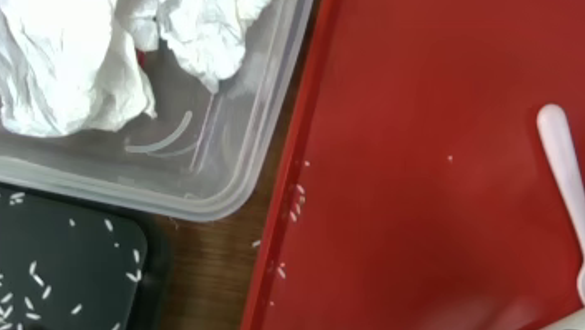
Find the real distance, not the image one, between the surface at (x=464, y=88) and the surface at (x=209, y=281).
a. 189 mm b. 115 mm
a
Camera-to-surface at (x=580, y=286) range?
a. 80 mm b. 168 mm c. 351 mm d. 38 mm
c
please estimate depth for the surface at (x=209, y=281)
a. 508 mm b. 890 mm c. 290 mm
c
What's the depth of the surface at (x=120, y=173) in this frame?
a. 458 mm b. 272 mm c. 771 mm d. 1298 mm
b
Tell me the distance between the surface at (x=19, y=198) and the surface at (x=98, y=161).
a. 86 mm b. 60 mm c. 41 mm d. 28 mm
c
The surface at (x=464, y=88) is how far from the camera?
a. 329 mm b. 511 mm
a
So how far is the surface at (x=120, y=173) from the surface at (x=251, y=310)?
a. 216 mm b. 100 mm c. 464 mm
b
